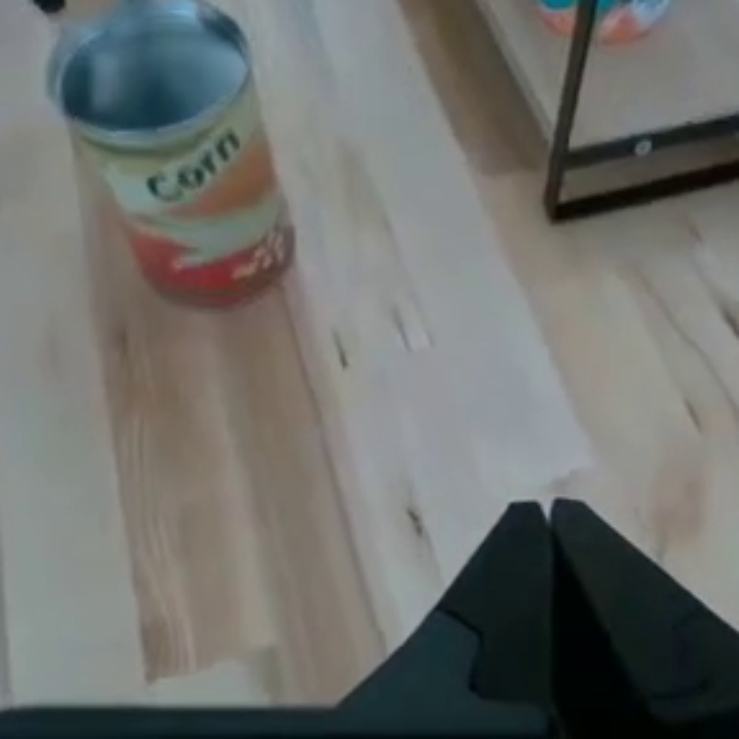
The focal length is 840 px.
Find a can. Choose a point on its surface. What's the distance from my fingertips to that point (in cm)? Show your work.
Where the fingertips would meet: at (537, 542), depth ≈ 10.9 cm
Can: at (150, 81), depth ≈ 28.2 cm
Forward = object depth - fingertip depth = 28.2 - 10.9 = 17.3 cm
Right of the fingertips ≈ -11.4 cm
Down from the fingertips ≈ -12.7 cm
Total distance = √(forward² + right² + down²) = √(17.3² + (-11.4)² + (-12.7)²) = 24.3 cm
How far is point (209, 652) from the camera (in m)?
0.284
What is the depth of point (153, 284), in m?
0.349
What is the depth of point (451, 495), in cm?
31.3
